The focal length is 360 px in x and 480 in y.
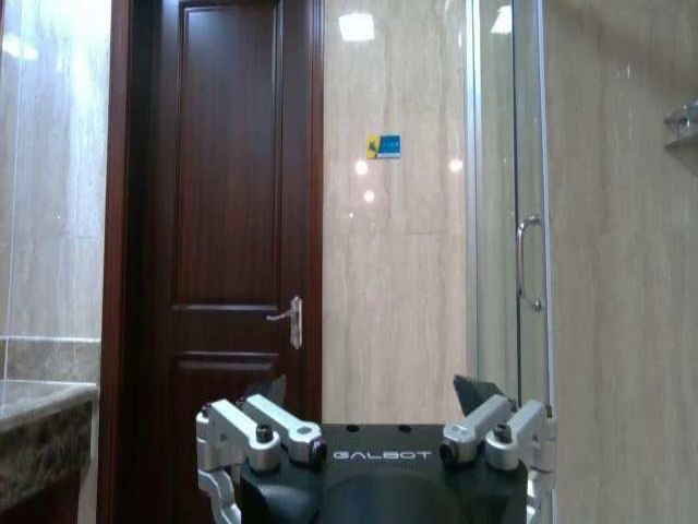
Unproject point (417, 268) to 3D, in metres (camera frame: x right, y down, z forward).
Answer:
(0.221, 0.002, 1.197)

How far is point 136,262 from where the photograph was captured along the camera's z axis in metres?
1.322

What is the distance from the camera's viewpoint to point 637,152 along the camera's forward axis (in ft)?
3.844

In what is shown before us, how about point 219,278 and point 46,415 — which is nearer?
point 46,415

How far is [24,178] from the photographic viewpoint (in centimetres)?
131.3

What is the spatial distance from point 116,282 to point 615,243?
171.9 centimetres

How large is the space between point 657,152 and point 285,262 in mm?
1308

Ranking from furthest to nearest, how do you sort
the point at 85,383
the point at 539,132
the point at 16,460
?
the point at 85,383, the point at 16,460, the point at 539,132

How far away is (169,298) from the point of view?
1341 mm

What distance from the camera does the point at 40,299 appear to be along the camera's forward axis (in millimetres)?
1276

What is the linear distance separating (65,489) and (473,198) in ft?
5.037

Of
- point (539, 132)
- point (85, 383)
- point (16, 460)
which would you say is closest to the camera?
point (539, 132)

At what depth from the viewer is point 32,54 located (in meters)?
1.349

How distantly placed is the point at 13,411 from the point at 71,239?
0.503 metres

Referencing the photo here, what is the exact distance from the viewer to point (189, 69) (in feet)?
4.580

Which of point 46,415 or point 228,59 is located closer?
point 46,415

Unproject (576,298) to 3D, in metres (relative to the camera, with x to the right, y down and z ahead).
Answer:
(0.744, 0.079, 1.159)

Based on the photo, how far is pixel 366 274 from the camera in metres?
1.206

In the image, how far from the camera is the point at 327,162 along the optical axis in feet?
4.079

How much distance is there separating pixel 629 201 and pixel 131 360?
179.2 centimetres

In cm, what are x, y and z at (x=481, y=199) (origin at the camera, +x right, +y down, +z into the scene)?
(42.6, -16.7, 115.5)

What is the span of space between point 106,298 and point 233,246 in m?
0.458

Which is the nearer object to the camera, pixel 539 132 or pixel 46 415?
pixel 539 132
